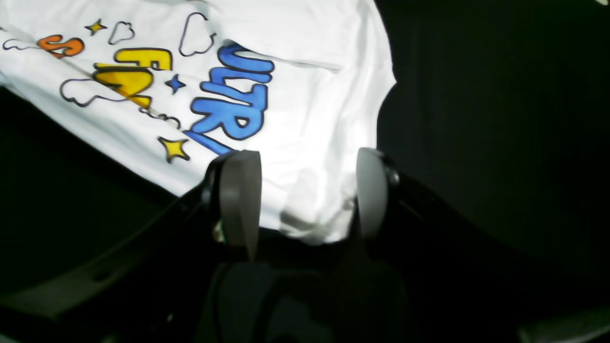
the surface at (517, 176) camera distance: 28.2 centimetres
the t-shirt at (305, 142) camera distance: 27.3 centimetres
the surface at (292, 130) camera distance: 27.6 centimetres
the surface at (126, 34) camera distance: 32.1 centimetres
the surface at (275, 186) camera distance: 25.4 centimetres
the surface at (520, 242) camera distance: 25.8 centimetres
